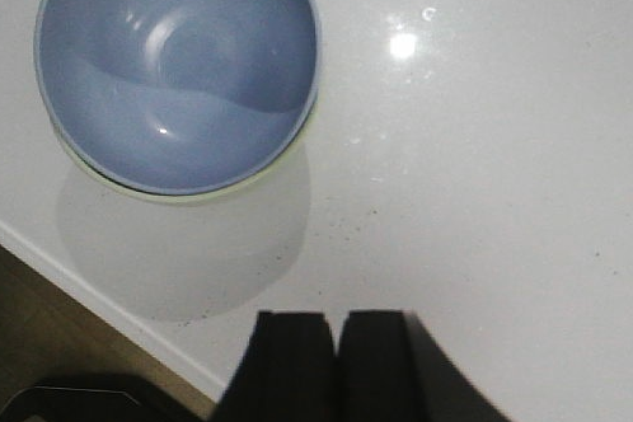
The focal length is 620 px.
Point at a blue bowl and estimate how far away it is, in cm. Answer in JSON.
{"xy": [178, 45], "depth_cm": 35.5}
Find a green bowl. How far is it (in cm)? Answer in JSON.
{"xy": [285, 144], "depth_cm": 29.0}
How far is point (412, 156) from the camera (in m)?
0.354
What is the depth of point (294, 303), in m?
0.328
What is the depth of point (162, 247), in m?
0.339
